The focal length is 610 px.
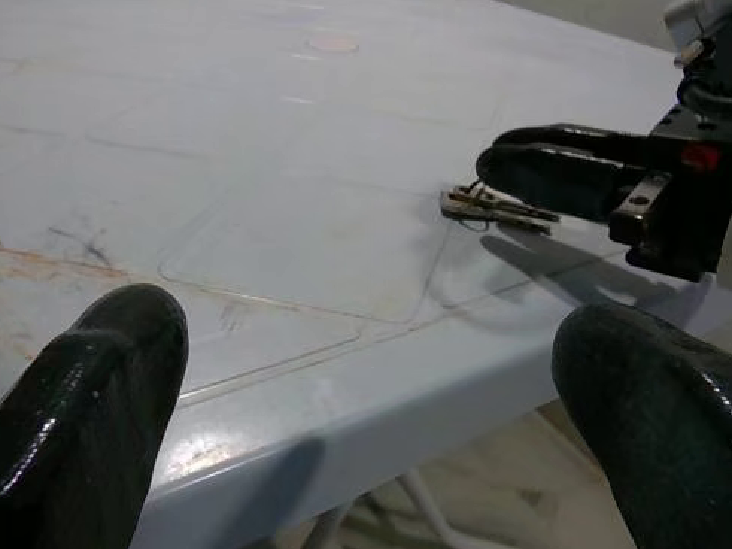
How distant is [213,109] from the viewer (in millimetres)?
390

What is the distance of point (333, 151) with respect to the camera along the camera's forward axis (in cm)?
35.4

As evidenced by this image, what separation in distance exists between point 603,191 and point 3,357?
0.23 metres

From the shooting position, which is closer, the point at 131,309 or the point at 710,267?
the point at 131,309

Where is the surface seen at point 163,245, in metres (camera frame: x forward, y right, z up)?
(0.254, -0.086, 0.012)

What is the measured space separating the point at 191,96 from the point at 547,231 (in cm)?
25.4

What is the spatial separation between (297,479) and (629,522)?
119 millimetres

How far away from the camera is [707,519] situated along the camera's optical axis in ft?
0.23

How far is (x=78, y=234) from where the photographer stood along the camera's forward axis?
25.3 centimetres

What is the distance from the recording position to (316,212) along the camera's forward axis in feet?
0.95

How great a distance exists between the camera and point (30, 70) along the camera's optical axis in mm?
418

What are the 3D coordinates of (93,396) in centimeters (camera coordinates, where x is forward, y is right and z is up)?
(6.6, -3.0, -1.4)

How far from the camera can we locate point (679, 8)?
207 millimetres

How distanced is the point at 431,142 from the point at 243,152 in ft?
0.39

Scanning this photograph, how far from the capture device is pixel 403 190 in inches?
12.60

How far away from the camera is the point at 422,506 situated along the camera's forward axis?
0.72m

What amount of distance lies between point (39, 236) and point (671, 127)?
257 millimetres

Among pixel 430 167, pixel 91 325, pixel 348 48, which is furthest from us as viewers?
pixel 348 48

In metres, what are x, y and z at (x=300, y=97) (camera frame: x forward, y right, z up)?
(0.426, -0.046, 0.124)

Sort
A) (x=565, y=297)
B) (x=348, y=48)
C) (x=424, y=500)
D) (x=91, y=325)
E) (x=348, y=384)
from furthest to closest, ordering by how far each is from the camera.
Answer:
(x=424, y=500)
(x=348, y=48)
(x=565, y=297)
(x=348, y=384)
(x=91, y=325)

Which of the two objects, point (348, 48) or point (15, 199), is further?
point (348, 48)

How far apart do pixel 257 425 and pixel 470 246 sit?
0.14 metres

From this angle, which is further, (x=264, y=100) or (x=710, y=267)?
(x=264, y=100)
